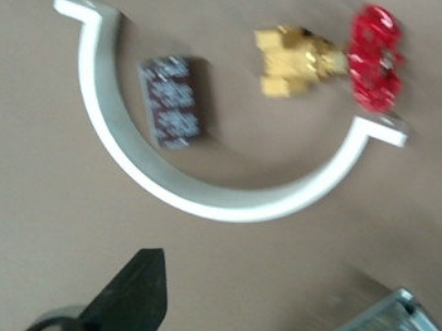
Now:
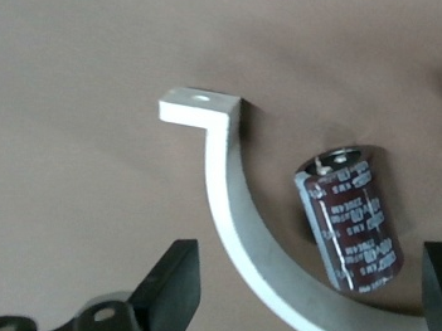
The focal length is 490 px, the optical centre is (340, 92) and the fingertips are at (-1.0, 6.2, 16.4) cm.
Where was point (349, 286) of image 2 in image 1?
[161, 142]
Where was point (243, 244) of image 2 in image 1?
[101, 109]
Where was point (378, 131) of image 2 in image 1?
[206, 48]
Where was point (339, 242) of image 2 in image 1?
[156, 109]
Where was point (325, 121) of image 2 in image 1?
[174, 36]
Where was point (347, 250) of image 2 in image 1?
[160, 114]
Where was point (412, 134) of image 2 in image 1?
[227, 53]
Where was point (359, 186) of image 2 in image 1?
[178, 77]
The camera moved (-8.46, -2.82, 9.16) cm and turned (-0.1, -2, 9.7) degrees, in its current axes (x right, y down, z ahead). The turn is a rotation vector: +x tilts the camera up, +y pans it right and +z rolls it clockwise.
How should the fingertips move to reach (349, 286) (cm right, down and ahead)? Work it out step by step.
Match in image 1: (161, 142)
Lens distortion: small
Without the rotation = (161, 142) rotated by (0.1, 2, -9.7) degrees = (191, 168)
Disparity in x = 191 − 349 = -158 px
Pixels from centre = 191 − 340 = -149 px
Depth = (focal length × move right − pixels from centre × move ahead) ÷ disparity = (490 × (-8.46) − (-149) × 9.16) ÷ (-158) = (-4145.4 − (-1364.84)) ÷ (-158) = -2780.56 ÷ (-158) = 17.6 cm
Right of the camera = (x − centre x) × depth ÷ focal length = (349 − 340) × 17.6 ÷ 490 = 0.3 cm
Down from the camera = (y − centre y) × depth ÷ focal length = (286 − 92) × 17.6 ÷ 490 = 7.0 cm
Offset = (right, down, depth) − fingertips = (0.3, 7.0, 17.6) − (-1.0, 6.2, 16.4) = (1.3, 0.8, 1.2) cm
Would the fingertips close on that exact spot? maybe
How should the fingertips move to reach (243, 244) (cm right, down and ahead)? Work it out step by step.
Match in image 1: (101, 109)
Lens distortion: small
Without the rotation = (101, 109) rotated by (0.1, 2, -9.7) degrees = (128, 146)
Disparity in x = 128 − 243 = -115 px
Pixels from centre = 128 − 340 = -212 px
Depth = (focal length × move right − pixels from centre × move ahead) ÷ disparity = (490 × (-8.46) − (-212) × 9.16) ÷ (-115) = (-4145.4 − (-1941.92)) ÷ (-115) = -2203.48 ÷ (-115) = 19.2 cm
Right of the camera = (x − centre x) × depth ÷ focal length = (243 − 340) × 19.2 ÷ 490 = -3.8 cm
Down from the camera = (y − centre y) × depth ÷ focal length = (244 − 92) × 19.2 ÷ 490 = 6.0 cm
Offset = (right, down, depth) − fingertips = (-3.8, 6.0, 19.2) − (-1.0, 6.2, 16.4) = (-2.8, -0.2, 2.8) cm
Would the fingertips close on that exact spot? no
